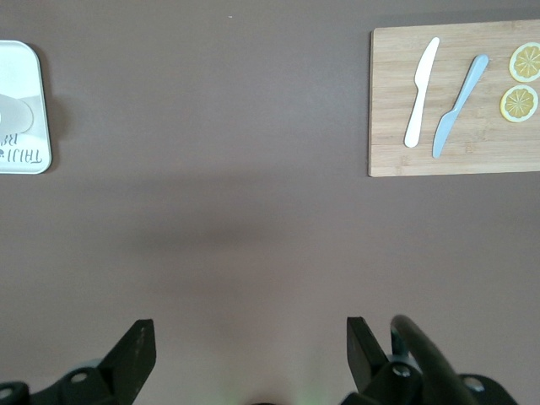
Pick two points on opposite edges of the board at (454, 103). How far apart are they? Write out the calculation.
True span ≈ 23.8 cm
Endpoints: (454, 24), (454, 173)
Span in the image = 173 - 24 = 149 px
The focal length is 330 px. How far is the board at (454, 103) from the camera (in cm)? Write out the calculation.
Distance = focal length * true span / span in the image = 330 * 23.8 / 149 = 52.7 cm
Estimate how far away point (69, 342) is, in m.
0.659
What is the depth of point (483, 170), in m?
0.563
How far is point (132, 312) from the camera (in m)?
0.642
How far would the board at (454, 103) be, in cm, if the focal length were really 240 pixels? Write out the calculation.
Distance = focal length * true span / span in the image = 240 * 23.8 / 149 = 38.3 cm
